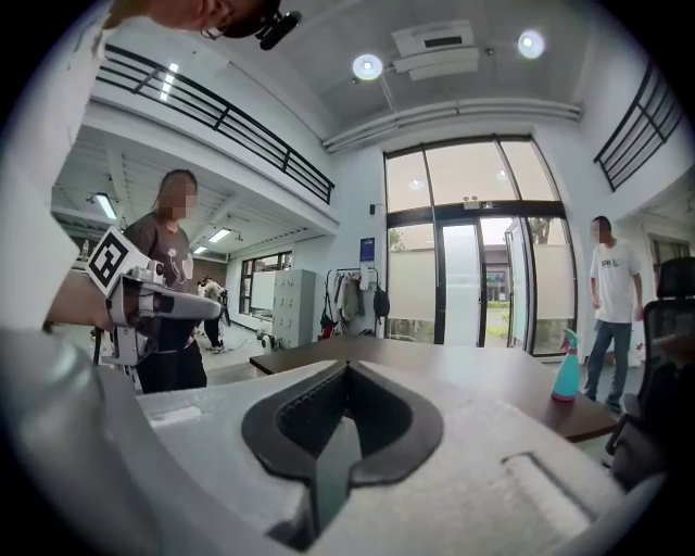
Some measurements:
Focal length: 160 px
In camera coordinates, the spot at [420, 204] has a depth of 9 ft.
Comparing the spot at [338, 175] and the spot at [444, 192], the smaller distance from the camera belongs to the spot at [444, 192].
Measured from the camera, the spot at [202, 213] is 8 ft away.
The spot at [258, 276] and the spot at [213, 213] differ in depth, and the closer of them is the spot at [213, 213].
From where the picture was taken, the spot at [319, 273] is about 11 ft away.
